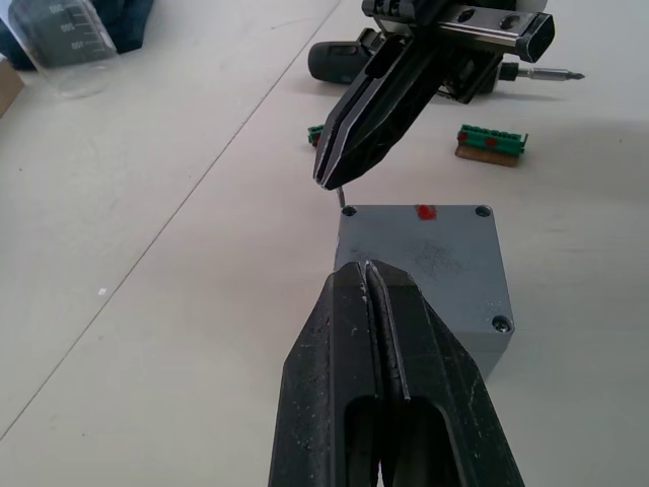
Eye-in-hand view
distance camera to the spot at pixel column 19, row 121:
0.41 meters
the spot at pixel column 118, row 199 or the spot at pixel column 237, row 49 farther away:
the spot at pixel column 237, row 49
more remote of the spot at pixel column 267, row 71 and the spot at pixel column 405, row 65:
the spot at pixel column 267, row 71
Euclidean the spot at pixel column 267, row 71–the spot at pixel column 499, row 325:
0.35 meters
